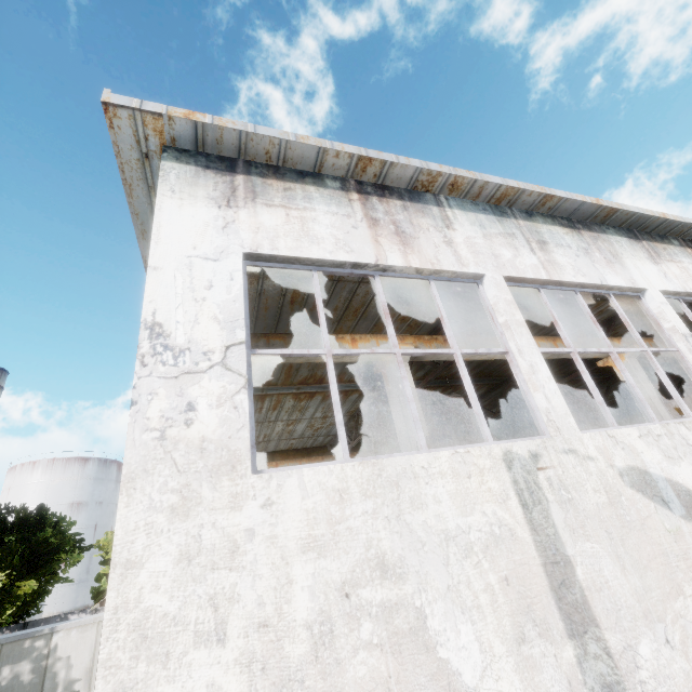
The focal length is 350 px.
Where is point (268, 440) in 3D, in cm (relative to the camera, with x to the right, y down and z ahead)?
(-424, 519, 1898)

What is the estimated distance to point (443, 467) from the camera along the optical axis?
3.61 metres

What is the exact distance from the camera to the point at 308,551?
2.85m

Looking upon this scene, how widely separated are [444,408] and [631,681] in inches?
669

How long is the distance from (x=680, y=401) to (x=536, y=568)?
450 cm

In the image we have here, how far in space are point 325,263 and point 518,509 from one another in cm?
368

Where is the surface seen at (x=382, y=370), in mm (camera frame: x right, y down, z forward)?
(844, 567, 8062)

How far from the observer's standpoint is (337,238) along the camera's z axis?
4.91 meters

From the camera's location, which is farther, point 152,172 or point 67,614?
point 67,614

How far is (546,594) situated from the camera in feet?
10.7

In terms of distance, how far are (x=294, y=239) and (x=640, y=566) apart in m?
5.50

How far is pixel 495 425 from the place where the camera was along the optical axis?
2617 cm

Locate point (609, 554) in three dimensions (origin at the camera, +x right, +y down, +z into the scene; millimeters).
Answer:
(2804, 2217, 3686)

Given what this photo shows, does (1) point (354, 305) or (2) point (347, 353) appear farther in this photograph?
(1) point (354, 305)

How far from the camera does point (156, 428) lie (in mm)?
2975

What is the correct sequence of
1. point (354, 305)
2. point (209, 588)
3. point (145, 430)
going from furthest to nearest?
1. point (354, 305)
2. point (145, 430)
3. point (209, 588)

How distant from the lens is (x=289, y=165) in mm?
5379

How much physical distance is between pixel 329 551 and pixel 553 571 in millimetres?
2287

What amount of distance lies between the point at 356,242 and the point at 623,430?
449 centimetres

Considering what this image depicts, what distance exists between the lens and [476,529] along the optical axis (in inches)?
133

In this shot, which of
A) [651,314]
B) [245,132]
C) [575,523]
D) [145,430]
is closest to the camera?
[145,430]

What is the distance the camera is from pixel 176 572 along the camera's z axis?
2.54 m

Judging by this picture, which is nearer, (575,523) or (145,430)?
(145,430)
